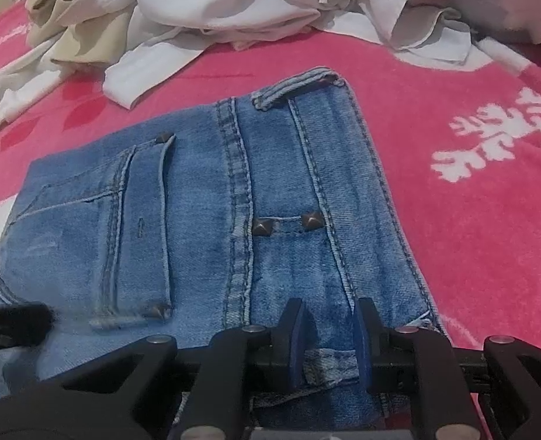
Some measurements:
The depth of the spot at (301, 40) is 0.391 m.
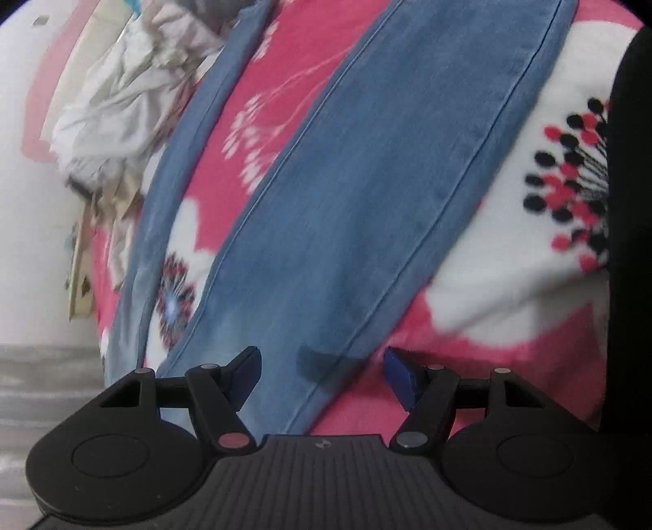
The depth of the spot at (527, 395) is 0.069 m.
